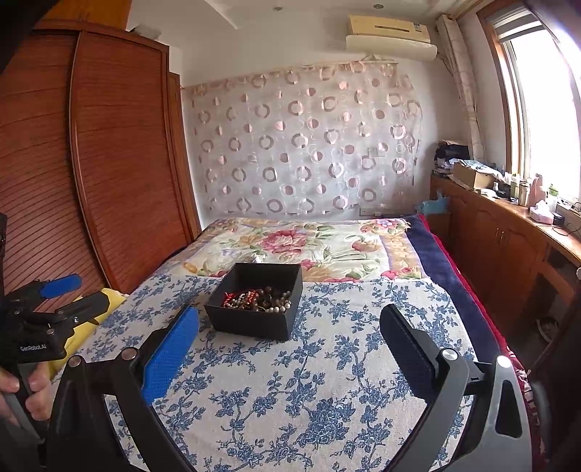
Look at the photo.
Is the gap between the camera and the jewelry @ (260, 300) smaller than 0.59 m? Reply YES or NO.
YES
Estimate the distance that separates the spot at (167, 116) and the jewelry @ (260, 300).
about 1.38 m
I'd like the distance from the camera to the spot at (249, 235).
about 1.41 m
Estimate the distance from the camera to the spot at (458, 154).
about 1.46 m
